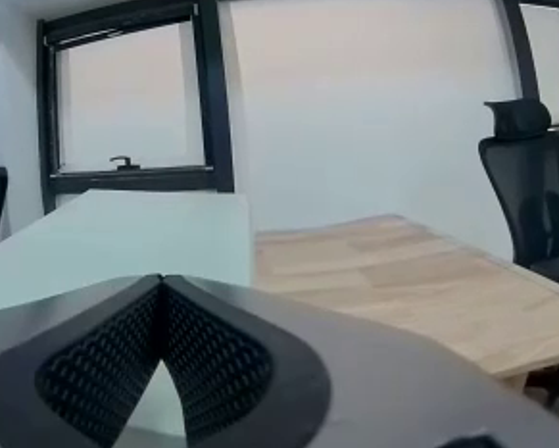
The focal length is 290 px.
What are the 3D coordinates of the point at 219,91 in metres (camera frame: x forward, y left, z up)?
(1.053, 0.213, 0.513)

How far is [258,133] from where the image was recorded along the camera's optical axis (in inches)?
47.05

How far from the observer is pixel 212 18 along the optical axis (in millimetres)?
973

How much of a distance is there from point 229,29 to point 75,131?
0.875 metres

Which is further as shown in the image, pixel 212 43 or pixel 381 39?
pixel 381 39

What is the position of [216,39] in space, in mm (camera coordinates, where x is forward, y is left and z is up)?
(999, 216, 730)

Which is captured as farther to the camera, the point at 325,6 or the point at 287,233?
the point at 325,6

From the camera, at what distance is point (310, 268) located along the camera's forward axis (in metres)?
0.689

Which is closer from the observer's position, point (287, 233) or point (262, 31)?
point (287, 233)

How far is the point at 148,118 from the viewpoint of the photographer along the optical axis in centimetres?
111.5

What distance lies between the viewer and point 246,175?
1236 mm

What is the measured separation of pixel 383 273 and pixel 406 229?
30.4 centimetres

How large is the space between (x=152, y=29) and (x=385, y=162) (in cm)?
118.9

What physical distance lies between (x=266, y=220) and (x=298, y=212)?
0.142 metres

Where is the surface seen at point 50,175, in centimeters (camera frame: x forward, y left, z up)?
(107.5, 104.6, 16.7)

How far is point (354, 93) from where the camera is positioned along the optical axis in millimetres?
1204

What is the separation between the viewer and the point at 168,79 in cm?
108.1

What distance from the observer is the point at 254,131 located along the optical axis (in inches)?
46.87

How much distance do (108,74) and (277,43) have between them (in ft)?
2.590

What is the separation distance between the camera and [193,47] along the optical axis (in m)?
1.057

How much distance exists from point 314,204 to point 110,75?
3.556 feet
